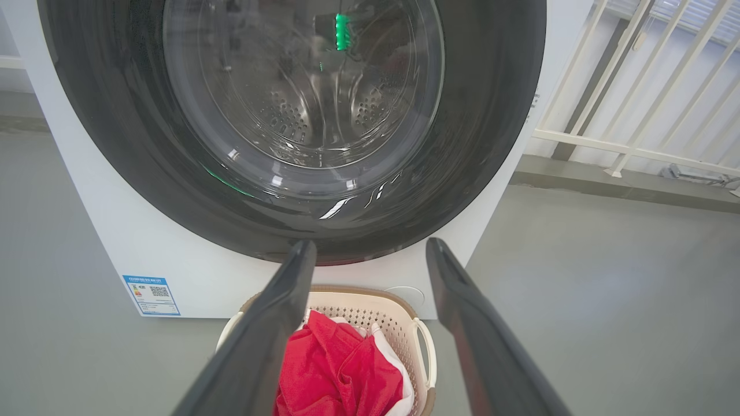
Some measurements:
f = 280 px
> Find the white washing machine. Give the pixel, then the depth in inches.
(115, 243), 16.6 inches
> Please determine whether the surface at (571, 162) is closer to the camera than the cream basket.
No
